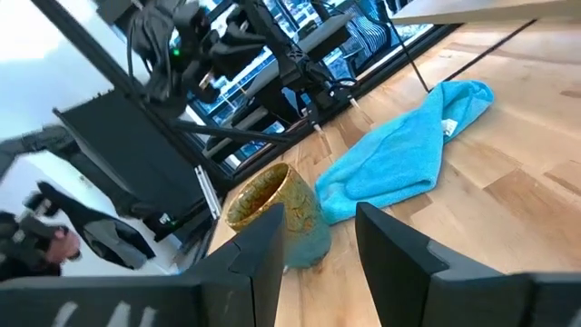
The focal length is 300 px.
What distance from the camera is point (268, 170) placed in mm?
397

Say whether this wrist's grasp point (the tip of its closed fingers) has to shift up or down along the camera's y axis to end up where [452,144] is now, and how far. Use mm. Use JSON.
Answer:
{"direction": "up", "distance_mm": 43}

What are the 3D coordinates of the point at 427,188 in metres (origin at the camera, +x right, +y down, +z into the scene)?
(0.152, 0.029, 0.340)

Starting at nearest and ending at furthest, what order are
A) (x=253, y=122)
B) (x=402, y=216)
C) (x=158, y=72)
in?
(x=402, y=216) < (x=158, y=72) < (x=253, y=122)

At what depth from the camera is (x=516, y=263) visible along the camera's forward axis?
231mm

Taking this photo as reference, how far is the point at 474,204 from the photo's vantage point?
0.292 metres

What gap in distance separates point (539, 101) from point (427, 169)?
151 millimetres

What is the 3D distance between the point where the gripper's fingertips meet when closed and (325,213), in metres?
0.308

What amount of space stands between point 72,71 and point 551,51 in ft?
13.278

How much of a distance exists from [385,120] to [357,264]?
32.5cm

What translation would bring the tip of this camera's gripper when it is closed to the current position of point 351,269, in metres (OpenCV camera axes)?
(0.052, 0.099, 0.218)

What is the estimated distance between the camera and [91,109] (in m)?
2.966

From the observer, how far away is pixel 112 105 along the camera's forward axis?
308.0 cm

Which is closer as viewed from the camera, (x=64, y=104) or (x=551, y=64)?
(x=551, y=64)

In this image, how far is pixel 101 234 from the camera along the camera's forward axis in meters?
2.320

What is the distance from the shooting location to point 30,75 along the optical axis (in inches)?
110.76

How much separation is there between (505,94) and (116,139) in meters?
3.393

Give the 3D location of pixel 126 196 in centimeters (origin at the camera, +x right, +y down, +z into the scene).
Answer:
(-47.7, 9.3, 82.3)

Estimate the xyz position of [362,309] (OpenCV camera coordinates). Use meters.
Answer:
(0.064, 0.140, 0.281)

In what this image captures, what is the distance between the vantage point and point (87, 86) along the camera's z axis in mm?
3252

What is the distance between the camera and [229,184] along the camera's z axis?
2.777ft

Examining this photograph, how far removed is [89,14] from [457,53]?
4050 mm

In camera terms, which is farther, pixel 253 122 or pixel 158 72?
pixel 253 122

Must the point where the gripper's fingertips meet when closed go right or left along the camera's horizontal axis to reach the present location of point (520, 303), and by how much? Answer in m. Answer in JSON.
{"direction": "right", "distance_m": 0.020}

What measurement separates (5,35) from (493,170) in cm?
410.2

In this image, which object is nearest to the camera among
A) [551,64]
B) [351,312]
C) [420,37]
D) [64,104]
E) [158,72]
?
[351,312]

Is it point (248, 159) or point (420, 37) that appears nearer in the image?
point (420, 37)
